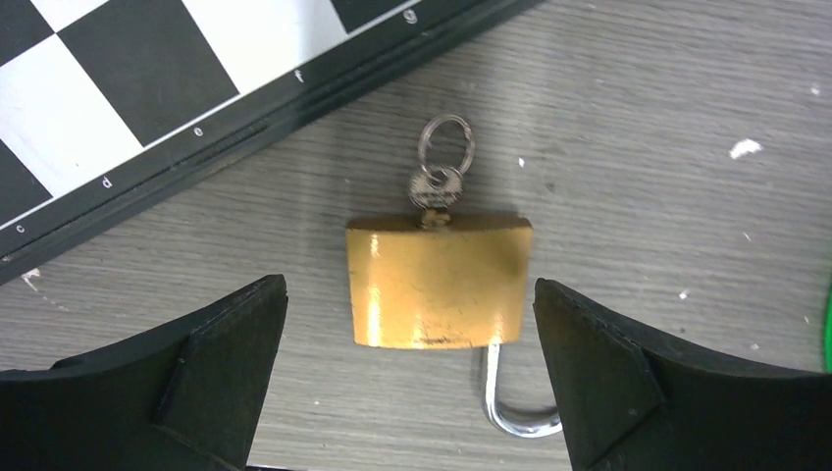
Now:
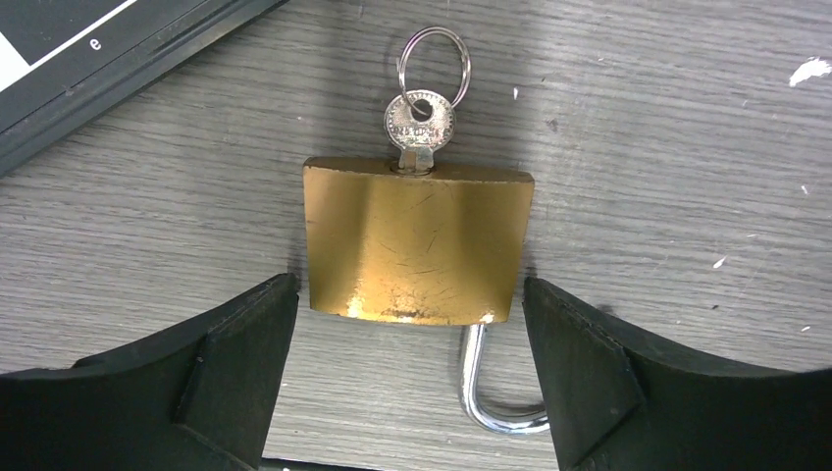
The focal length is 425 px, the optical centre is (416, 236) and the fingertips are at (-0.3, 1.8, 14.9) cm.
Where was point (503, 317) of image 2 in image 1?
[514, 337]
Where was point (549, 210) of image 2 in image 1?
[547, 253]
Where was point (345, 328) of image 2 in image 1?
[375, 352]
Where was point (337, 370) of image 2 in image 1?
[364, 389]
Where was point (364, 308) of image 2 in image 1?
[399, 339]
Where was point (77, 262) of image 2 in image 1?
[142, 298]
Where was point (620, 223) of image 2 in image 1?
[604, 263]
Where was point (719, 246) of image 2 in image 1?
[683, 281]
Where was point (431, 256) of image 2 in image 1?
[453, 293]
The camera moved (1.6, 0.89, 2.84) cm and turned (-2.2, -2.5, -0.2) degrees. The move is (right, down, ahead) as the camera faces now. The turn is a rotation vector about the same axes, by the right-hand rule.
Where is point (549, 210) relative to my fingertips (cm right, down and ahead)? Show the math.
Same point in image 1: (547, 253)
Lens distortion: small
With the camera's turn undone = (547, 253) rotated by (2.2, 2.5, 0.2) degrees = (567, 237)
Disparity in y = 237 - 210 = 27 px
Pixels from centre = 237 - 236 = 1 px
Depth = (focal length * move down - pixels from centre * move ahead) / disparity = (425 * 0.89 - 1 * 2.84) / 27 = (378.25 - 2.84) / 27 = 375.41 / 27 = 13.9 cm
Right of the camera = (x - centre x) * depth / focal length = (549 - 416) * 13.9 / 425 = 4.3 cm
Down from the camera = (y - centre y) * depth / focal length = (210 - 236) * 13.9 / 425 = -0.9 cm
Offset = (right, down, depth) - fingertips = (4.3, -0.9, 13.9) - (-0.3, 1.8, 14.9) = (4.6, -2.7, -1.0) cm
Is that point where the fingertips would close? no
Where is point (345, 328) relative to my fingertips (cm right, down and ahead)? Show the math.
Same point in image 1: (375, 352)
Lens distortion: small
With the camera's turn undone = (375, 352) rotated by (2.2, 2.5, 0.2) degrees = (394, 334)
Disparity in x = 394 - 345 = 49 px
Pixels from centre = 394 - 416 = -22 px
Depth = (focal length * move right - pixels from centre * move ahead) / disparity = (425 * 1.6 - (-22) * 2.84) / 49 = (680 - (-62.48)) / 49 = 742.48 / 49 = 15.2 cm
Right of the camera = (x - centre x) * depth / focal length = (345 - 416) * 15.2 / 425 = -2.5 cm
Down from the camera = (y - centre y) * depth / focal length = (328 - 236) * 15.2 / 425 = 3.3 cm
Offset = (right, down, depth) - fingertips = (-2.5, 3.3, 15.2) - (-0.3, 1.8, 14.9) = (-2.2, 1.5, 0.3) cm
Is that point where the fingertips would close? maybe
